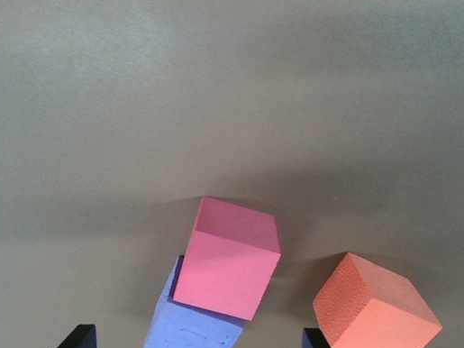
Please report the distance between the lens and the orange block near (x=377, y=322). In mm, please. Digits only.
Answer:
250
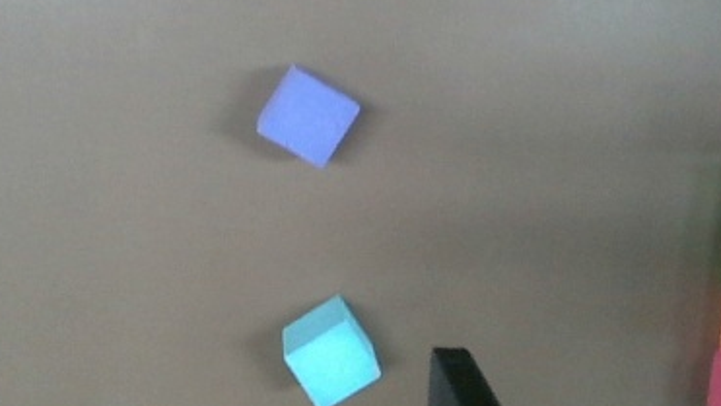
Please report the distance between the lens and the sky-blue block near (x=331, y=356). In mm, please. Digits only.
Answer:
634
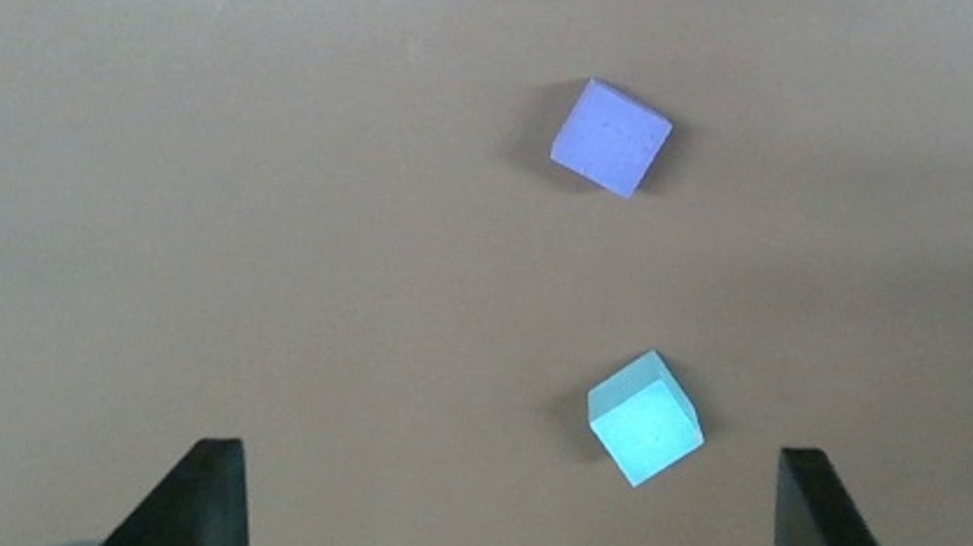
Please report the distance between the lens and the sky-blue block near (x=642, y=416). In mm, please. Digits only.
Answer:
645
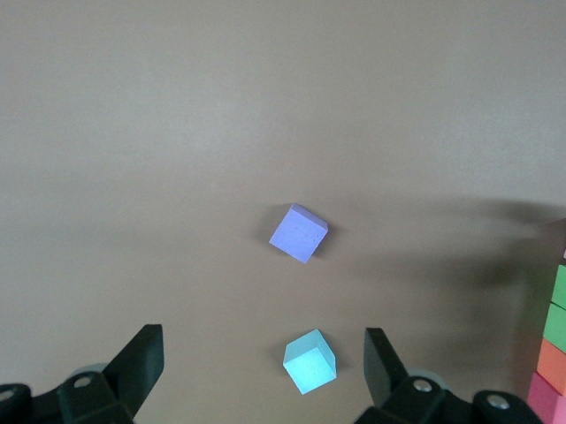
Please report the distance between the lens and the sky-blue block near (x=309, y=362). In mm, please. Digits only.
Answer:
520
